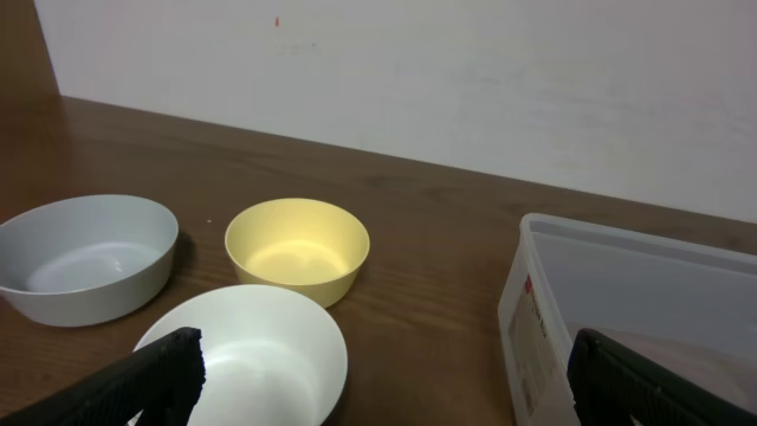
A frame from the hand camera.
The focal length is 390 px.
Measure the gap from the fingertips to the small label at (528, 310). (in cm) 19.0
